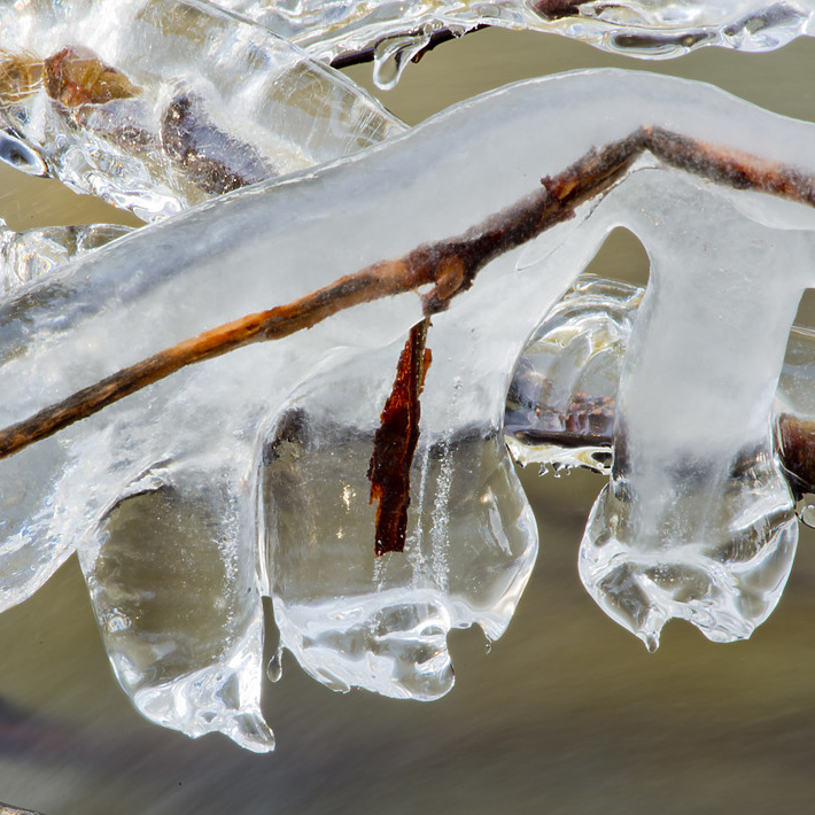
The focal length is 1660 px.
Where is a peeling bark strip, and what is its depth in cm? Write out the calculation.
Pixel: (398, 443)
Opposite edges: (380, 555), (418, 323)
Apparent span = √((418 − 380)² + (555 − 323)²) = 235 px
Real span ≈ 2.6 cm
Distance = focal length × real span ÷ apparent span = 1660 × 2.6 ÷ 235 = 18.4 cm
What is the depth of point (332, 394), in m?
0.179
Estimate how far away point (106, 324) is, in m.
0.155
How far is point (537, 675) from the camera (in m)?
0.249
